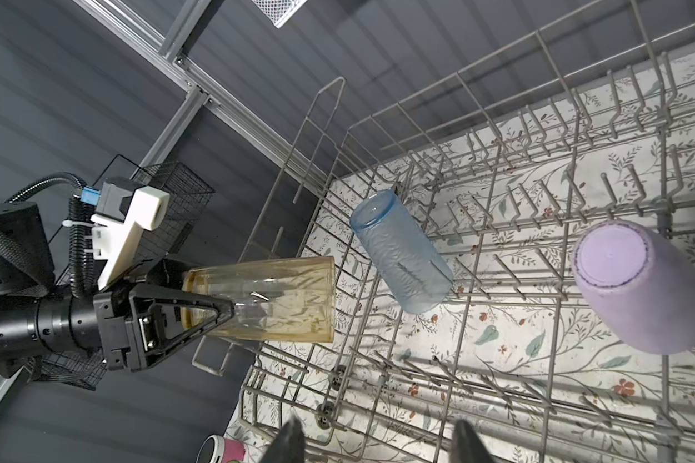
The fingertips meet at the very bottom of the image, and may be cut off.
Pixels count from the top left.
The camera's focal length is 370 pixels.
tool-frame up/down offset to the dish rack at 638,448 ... 0.207 metres down
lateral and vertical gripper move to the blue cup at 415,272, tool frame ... 0.053 metres right; 0.166 metres down
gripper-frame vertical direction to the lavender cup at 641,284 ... down
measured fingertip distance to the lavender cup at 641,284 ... 0.221 metres
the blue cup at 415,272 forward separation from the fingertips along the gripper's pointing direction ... 0.322 metres
